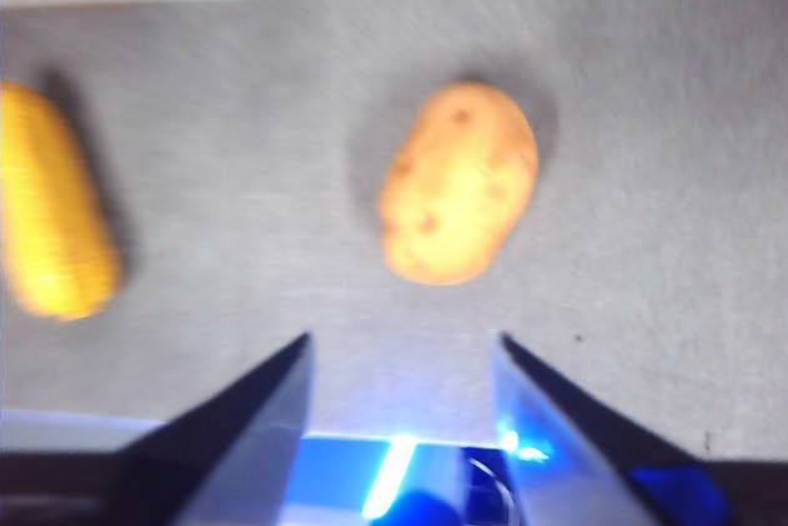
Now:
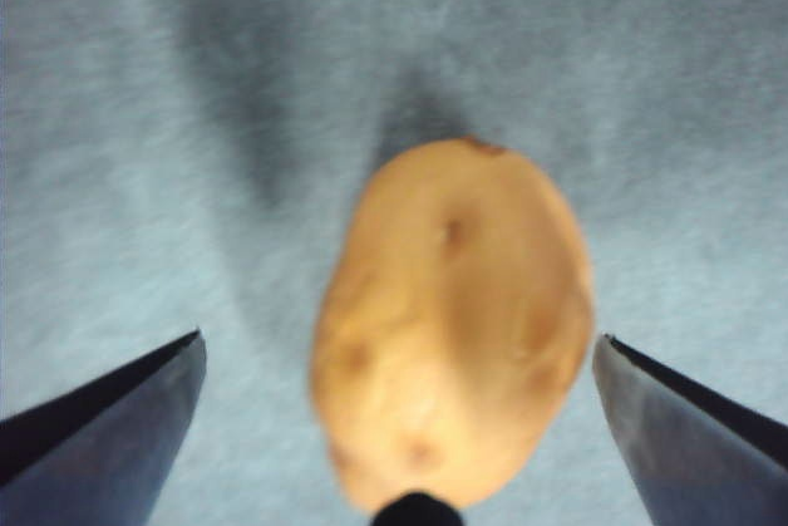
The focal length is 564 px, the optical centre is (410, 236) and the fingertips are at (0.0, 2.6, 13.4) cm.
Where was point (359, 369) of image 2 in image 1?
[406, 173]
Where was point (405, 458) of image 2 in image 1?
[420, 223]
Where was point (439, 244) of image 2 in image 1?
[454, 119]
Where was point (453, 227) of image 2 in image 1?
[462, 113]
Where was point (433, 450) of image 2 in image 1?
[435, 219]
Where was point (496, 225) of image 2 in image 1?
[482, 114]
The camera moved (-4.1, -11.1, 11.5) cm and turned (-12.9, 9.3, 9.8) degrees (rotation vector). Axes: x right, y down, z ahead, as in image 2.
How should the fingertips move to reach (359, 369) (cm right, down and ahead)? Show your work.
In image 1: (406, 173)
Lens distortion: small
Corrected for the turn = (406, 173) rotated by (12.9, -9.3, -9.8) degrees = (288, 47)
Shift in y = 47 − 369 = -322 px
Pixels from centre = 47 − 236 = -189 px
Depth = (focal length × move down − pixels from centre × move ahead) / shift = (564 × (-11.1) − (-189) × 11.5) / (-322) = (-6260.4 − (-2173.5)) / (-322) = -4086.9 / (-322) = 12.7 cm
Right of the camera = (x − centre x) × depth / focal length = (359 − 410) × 12.7 / 564 = -1.1 cm
Down from the camera = (y − centre y) × depth / focal length = (369 − 236) × 12.7 / 564 = 3.0 cm
From the fingertips = (right, down, depth) − fingertips = (-1.1, 3.0, 12.7) − (0.0, 2.6, 13.4) = (-1.1, 0.4, -0.7) cm
Would closing now pinch that exact spot? yes
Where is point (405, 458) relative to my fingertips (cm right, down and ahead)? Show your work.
In image 1: (420, 223)
Lens distortion: small
Corrected for the turn = (420, 223) rotated by (12.9, -9.3, -9.8) degrees = (313, 99)
Shift in y = 99 − 458 = -359 px
Pixels from centre = 99 − 236 = -137 px
Depth = (focal length × move down − pixels from centre × move ahead) / shift = (564 × (-11.1) − (-137) × 11.5) / (-359) = (-6260.4 − (-1575.5)) / (-359) = -4684.9 / (-359) = 13.0 cm
Right of the camera = (x − centre x) × depth / focal length = (405 − 410) × 13.0 / 564 = -0.1 cm
Down from the camera = (y − centre y) × depth / focal length = (458 − 236) × 13.0 / 564 = 5.1 cm
From the fingertips = (right, down, depth) − fingertips = (-0.1, 5.1, 13.0) − (0.0, 2.6, 13.4) = (-0.1, 2.5, -0.4) cm
Would closing now pinch that exact spot? no
